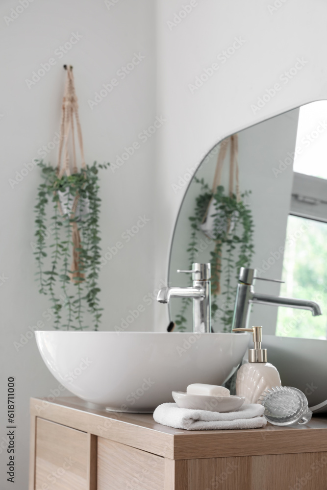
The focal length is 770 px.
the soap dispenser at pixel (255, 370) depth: 56.8 inches
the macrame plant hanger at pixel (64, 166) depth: 86.5 inches
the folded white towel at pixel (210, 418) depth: 50.4 inches
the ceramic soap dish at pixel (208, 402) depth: 51.4 inches
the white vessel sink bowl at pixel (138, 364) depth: 55.6 inches
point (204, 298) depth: 69.2 inches
